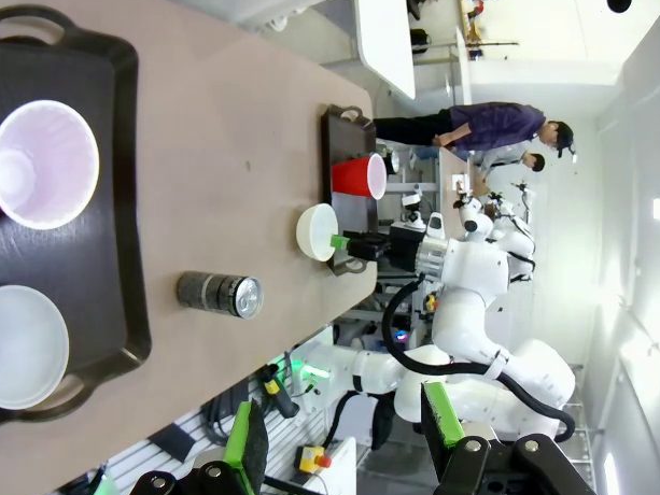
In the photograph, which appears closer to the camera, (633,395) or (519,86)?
(633,395)

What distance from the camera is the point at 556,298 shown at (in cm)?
483.0

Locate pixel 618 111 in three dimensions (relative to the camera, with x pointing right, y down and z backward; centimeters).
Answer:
(371.3, -177.5, -383.6)

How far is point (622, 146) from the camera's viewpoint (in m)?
3.825

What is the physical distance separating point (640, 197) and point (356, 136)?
413.7cm

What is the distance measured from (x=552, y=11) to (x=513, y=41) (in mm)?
796

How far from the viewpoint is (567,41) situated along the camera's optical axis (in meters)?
3.956

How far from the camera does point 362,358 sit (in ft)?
3.976

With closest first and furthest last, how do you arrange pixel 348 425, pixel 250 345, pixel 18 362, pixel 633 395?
1. pixel 18 362
2. pixel 250 345
3. pixel 348 425
4. pixel 633 395

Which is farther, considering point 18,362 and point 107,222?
point 107,222

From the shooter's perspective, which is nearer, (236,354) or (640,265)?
(236,354)

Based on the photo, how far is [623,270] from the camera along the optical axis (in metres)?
3.768

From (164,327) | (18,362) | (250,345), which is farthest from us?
(250,345)

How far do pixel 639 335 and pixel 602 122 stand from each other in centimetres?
299.7

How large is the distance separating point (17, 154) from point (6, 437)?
1.001 feet

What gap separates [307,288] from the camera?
941 mm

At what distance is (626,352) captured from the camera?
342.4 centimetres

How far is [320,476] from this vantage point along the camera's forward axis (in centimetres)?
125.9

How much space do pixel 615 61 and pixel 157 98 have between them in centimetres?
552.7

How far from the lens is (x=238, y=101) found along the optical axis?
66.2 centimetres

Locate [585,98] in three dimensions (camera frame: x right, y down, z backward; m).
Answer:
(3.435, -2.023, -4.207)

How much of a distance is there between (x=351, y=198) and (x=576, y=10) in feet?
17.204

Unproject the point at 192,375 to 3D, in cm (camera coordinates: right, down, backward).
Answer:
(-22.4, 20.7, -58.6)
